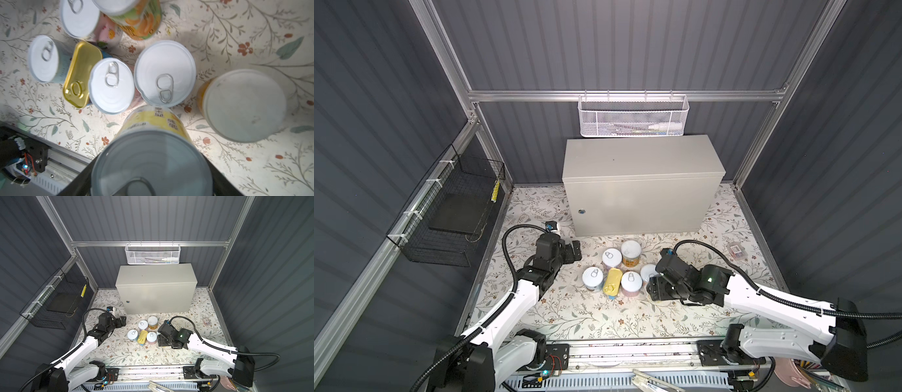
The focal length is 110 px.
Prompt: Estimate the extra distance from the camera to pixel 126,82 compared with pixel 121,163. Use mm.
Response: By about 83 millimeters.

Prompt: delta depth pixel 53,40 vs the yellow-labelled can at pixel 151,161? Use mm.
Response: My estimate is 119 millimeters.

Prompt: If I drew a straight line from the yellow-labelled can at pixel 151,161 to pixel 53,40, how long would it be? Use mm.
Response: The distance is about 236 millimeters.

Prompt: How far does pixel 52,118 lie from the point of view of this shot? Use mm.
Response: 275 millimeters.

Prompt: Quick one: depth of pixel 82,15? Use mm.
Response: 162 millimeters or so.

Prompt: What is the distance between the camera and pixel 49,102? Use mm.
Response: Pixel 49,102 sits about 274 millimeters away.

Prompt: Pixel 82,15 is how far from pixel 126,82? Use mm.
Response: I get 117 millimeters.

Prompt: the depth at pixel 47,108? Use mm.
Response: That's 277 millimeters.

